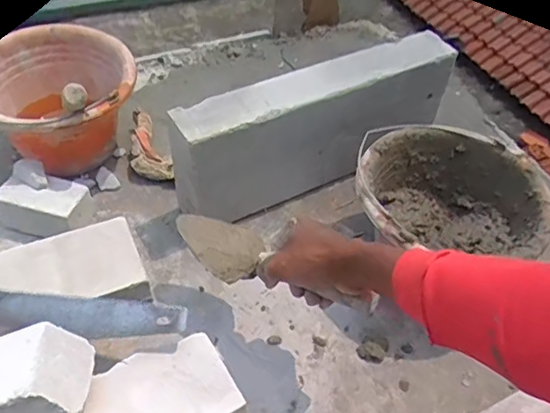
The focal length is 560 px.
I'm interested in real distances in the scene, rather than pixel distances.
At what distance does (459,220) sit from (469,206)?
0.027 metres

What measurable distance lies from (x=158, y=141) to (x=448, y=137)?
0.482 meters

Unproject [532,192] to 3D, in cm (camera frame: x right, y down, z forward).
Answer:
(36.1, -2.0, 78.0)

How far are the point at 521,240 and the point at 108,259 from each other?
550mm

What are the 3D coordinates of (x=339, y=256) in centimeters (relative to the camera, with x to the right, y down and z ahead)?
(6.2, 4.7, 53.2)

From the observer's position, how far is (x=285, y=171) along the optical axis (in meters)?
0.936

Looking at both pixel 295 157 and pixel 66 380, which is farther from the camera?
pixel 295 157

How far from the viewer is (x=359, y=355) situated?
2.492 ft

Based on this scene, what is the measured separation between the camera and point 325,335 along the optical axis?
0.778 meters

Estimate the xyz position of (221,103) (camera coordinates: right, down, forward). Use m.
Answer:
(-0.074, -0.143, 0.771)

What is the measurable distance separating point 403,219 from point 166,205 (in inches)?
14.94

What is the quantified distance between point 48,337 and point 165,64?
0.734 meters

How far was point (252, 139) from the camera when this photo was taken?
861 mm

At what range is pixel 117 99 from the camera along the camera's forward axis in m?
0.829

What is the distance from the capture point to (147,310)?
665mm

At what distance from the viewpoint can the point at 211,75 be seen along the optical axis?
114.5 cm

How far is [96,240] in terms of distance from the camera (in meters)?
0.750

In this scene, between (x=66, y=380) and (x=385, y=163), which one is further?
(x=385, y=163)

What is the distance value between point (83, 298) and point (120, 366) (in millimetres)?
103

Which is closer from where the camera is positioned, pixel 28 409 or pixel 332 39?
pixel 28 409

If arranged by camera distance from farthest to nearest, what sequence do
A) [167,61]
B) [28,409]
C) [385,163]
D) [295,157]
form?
1. [167,61]
2. [295,157]
3. [385,163]
4. [28,409]

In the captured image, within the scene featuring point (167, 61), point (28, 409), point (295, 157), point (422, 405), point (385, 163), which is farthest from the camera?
point (167, 61)

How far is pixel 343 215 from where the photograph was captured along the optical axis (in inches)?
35.32
